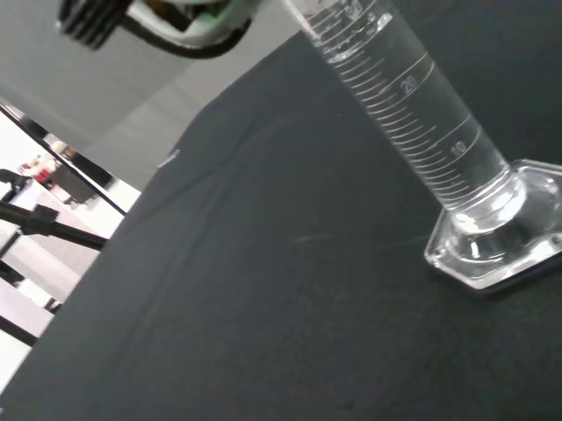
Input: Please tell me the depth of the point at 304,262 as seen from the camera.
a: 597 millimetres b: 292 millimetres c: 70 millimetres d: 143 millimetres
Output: b
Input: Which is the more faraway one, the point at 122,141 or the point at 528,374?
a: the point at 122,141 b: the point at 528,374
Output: a
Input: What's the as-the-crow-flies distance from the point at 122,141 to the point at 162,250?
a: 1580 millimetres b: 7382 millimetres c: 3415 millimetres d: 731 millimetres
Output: a
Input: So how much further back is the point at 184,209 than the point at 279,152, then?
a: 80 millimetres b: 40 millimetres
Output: a
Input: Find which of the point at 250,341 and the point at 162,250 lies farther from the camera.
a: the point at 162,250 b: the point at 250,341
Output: a
